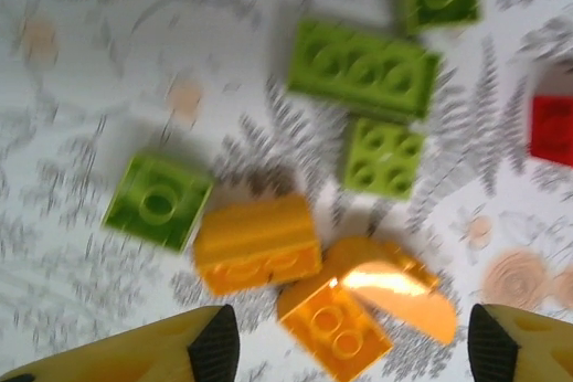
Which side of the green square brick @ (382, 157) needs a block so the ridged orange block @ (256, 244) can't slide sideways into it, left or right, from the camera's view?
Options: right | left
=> left
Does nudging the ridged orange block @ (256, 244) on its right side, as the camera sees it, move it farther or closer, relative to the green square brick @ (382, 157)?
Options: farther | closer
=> farther
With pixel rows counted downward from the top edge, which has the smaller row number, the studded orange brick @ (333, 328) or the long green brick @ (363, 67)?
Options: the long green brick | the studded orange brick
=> the long green brick
